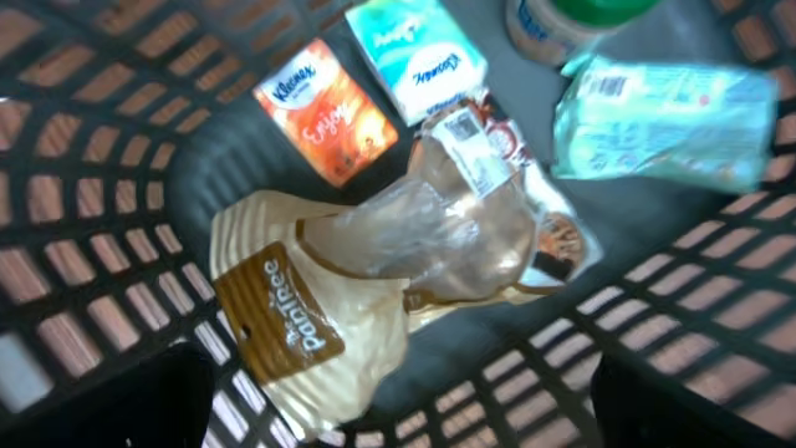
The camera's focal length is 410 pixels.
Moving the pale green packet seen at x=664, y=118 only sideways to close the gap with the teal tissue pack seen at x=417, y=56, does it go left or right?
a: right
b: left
b

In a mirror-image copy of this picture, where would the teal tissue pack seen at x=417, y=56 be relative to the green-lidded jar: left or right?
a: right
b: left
a

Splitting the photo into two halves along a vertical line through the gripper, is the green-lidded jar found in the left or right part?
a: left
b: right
b

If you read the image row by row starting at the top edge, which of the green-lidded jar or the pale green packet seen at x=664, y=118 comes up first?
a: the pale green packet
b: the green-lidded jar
b

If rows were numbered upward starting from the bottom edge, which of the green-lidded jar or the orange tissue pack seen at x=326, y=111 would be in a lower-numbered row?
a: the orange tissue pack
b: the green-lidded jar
a

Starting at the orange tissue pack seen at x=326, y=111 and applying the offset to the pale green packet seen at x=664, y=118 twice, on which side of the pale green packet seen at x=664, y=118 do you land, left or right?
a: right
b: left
a

